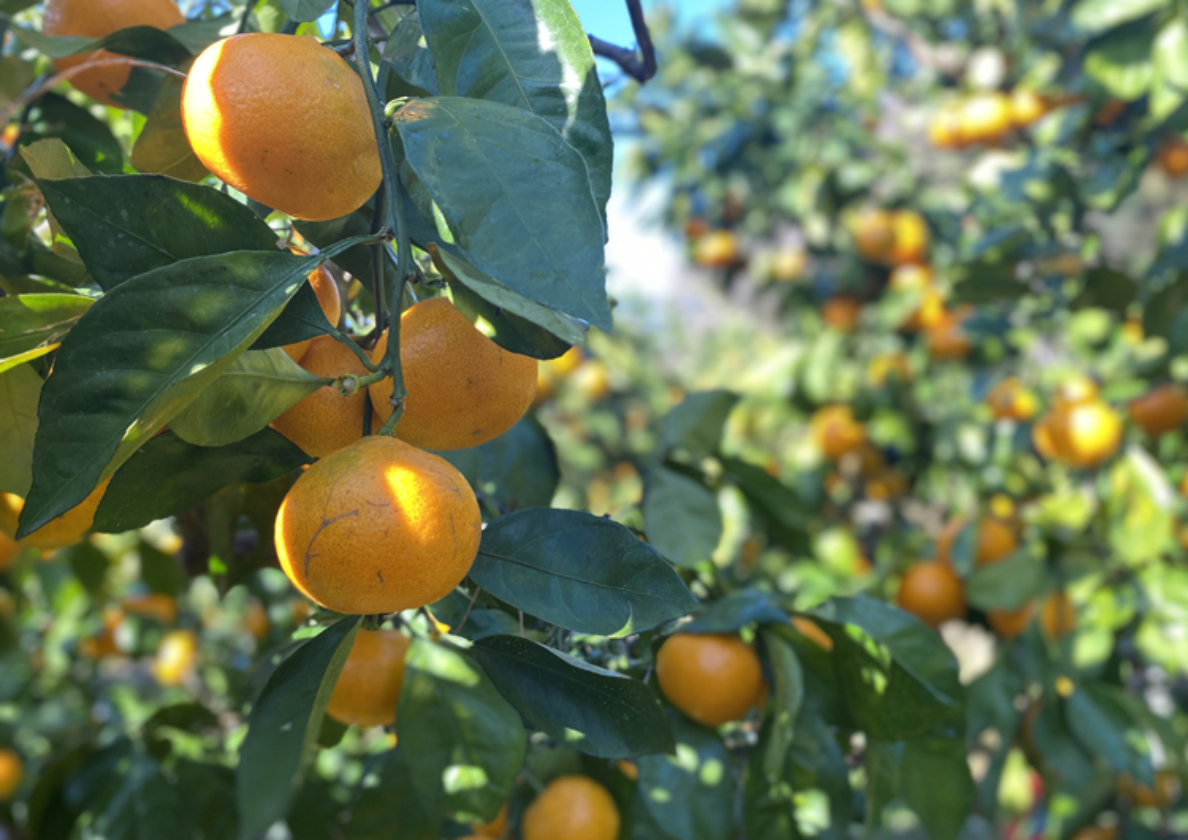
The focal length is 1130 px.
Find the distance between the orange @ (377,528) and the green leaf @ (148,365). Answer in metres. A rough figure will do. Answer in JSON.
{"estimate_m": 0.09}

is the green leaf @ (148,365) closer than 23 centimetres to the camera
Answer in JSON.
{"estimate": false}

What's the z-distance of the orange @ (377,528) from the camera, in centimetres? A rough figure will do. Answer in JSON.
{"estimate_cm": 34}

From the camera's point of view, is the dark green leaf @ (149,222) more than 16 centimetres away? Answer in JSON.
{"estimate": true}

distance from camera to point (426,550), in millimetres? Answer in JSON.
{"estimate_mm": 350}

